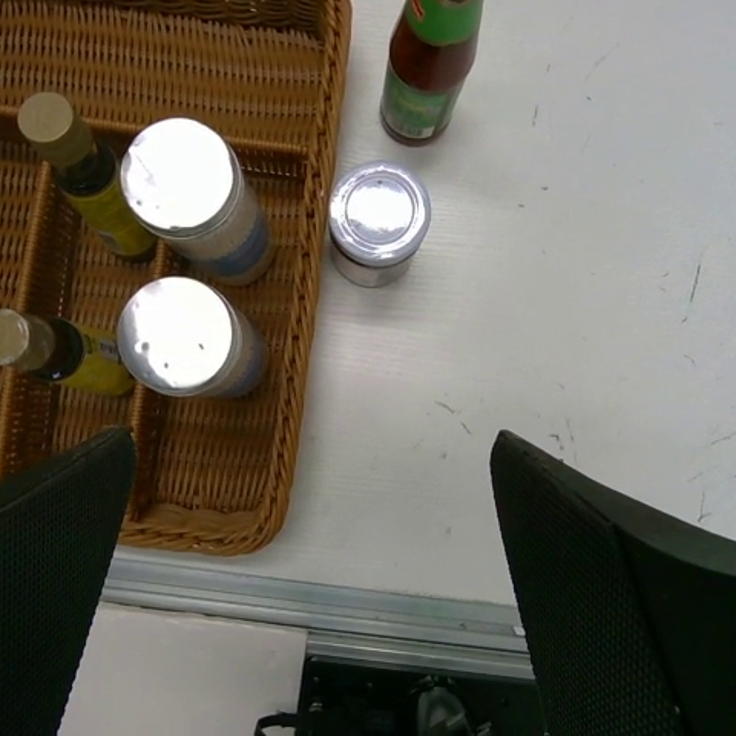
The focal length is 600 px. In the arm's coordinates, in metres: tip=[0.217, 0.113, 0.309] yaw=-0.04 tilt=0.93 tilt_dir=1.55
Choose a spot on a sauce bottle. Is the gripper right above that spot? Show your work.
Sauce bottle: at (436, 34)
Going straight down, the gripper lands at: (338, 414)
Error right in the picture: about 0.054 m
Error up in the picture: about 0.208 m
Picture right, in the arm's axes = (cos(yaw), sin(yaw)) = (cos(-0.04), sin(-0.04)) = (0.999, -0.040)
Picture up, in the arm's axes = (-sin(yaw), cos(yaw)) = (0.040, 0.999)
Move = error right * picture right + error up * picture up = 0.054 * (0.999, -0.040) + 0.208 * (0.040, 0.999) = (0.062, 0.206) m
New position = tip + move = (0.217, 0.113) + (0.062, 0.206) = (0.279, 0.319) m
Distance to move = sqrt(0.062^2 + 0.206^2) = 0.215 m
Lined up (within 0.02 m)? 0.215 >= 0.02, so no
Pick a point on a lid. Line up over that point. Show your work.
Lid: at (382, 203)
Going straight down, the gripper lands at: (338, 414)
Error right in the picture: about 0.027 m
Error up in the picture: about 0.128 m
Picture right, in the arm's axes = (cos(yaw), sin(yaw)) = (cos(-0.04), sin(-0.04)) = (0.999, -0.040)
Picture up, in the arm's axes = (-sin(yaw), cos(yaw)) = (0.040, 0.999)
Move = error right * picture right + error up * picture up = 0.027 * (0.999, -0.040) + 0.128 * (0.040, 0.999) = (0.032, 0.127) m
New position = tip + move = (0.217, 0.113) + (0.032, 0.127) = (0.249, 0.240) m
Distance to move = sqrt(0.032^2 + 0.127^2) = 0.131 m
Lined up already (within 0.02 m)? 0.131 >= 0.02, so no
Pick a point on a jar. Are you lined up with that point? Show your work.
Jar: at (184, 184)
Going straight down, the gripper lands at: (338, 414)
Error right in the picture: about -0.073 m
Error up in the picture: about 0.116 m
Picture right, in the arm's axes = (cos(yaw), sin(yaw)) = (cos(-0.04), sin(-0.04)) = (0.999, -0.040)
Picture up, in the arm's axes = (-sin(yaw), cos(yaw)) = (0.040, 0.999)
Move = error right * picture right + error up * picture up = -0.073 * (0.999, -0.040) + 0.116 * (0.040, 0.999) = (-0.068, 0.119) m
New position = tip + move = (0.217, 0.113) + (-0.068, 0.119) = (0.149, 0.232) m
Distance to move = sqrt((-0.068)^2 + 0.119^2) = 0.137 m
Lined up (within 0.02 m)? 0.137 >= 0.02, so no
